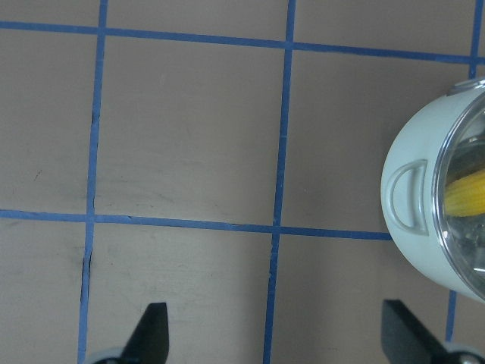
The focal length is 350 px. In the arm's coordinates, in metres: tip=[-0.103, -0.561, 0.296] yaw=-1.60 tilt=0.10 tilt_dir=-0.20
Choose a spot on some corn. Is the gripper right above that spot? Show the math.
Corn: at (465, 192)
Going straight down, the gripper lands at: (251, 226)
Gap right in the image ≈ 0.231 m
Gap up in the image ≈ 0.043 m
Image right, in the arm's axes = (cos(yaw), sin(yaw)) = (cos(-1.60), sin(-1.60)) = (-0.029, -1.000)
Image up, in the arm's axes = (-sin(yaw), cos(yaw)) = (1.000, -0.029)
Move = gap right × image right + gap up × image up = 0.231 × (-0.029, -1.000) + 0.043 × (1.000, -0.029) = (0.036, -0.232) m
Target = tip + move = (-0.103, -0.561) + (0.036, -0.232) = (-0.067, -0.793) m
Distance to move = √(0.036² + (-0.232)²) = 0.235 m
Lined up (within 0.02 m)? 0.235 ≥ 0.02, so no
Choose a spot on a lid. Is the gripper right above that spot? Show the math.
Lid: at (458, 178)
Going straight down, the gripper lands at: (251, 226)
Gap right in the image ≈ 0.233 m
Gap up in the image ≈ 0.058 m
Image right, in the arm's axes = (cos(yaw), sin(yaw)) = (cos(-1.60), sin(-1.60)) = (-0.029, -1.000)
Image up, in the arm's axes = (-sin(yaw), cos(yaw)) = (1.000, -0.029)
Move = gap right × image right + gap up × image up = 0.233 × (-0.029, -1.000) + 0.058 × (1.000, -0.029) = (0.051, -0.235) m
Target = tip + move = (-0.103, -0.561) + (0.051, -0.235) = (-0.052, -0.796) m
Distance to move = √(0.051² + (-0.235)²) = 0.240 m
Lined up (within 0.02 m)? 0.240 ≥ 0.02, so no
